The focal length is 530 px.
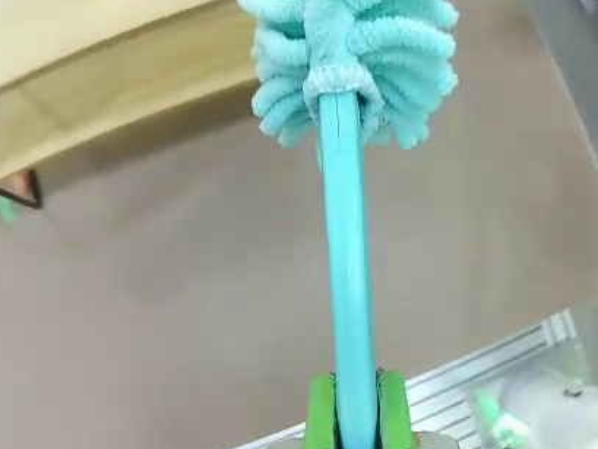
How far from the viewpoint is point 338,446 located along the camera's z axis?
0.118 metres

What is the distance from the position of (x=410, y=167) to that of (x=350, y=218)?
622 mm

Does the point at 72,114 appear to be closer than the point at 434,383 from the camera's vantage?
Yes

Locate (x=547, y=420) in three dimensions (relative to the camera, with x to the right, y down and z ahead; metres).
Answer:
(0.367, 0.288, 0.689)

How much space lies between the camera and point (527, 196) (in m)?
0.728

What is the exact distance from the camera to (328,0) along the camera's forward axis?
0.116 meters

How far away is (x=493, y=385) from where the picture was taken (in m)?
0.825

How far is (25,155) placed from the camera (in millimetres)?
530

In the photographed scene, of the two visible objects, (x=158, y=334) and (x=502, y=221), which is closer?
(x=158, y=334)

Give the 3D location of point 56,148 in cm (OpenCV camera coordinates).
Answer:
(-26.3, -8.4, 53.2)

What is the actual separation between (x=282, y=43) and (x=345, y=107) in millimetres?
24

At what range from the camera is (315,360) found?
0.679 metres

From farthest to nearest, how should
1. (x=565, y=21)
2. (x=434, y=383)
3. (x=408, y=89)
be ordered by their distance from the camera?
(x=565, y=21)
(x=434, y=383)
(x=408, y=89)

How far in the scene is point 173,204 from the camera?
2.275 ft

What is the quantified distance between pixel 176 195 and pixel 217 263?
107 mm

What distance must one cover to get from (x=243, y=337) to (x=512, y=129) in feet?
1.604

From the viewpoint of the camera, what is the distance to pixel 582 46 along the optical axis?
1.767m

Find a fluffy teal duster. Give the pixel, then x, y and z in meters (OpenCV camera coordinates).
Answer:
(347,10), at (0.011, -0.051, 0.119)
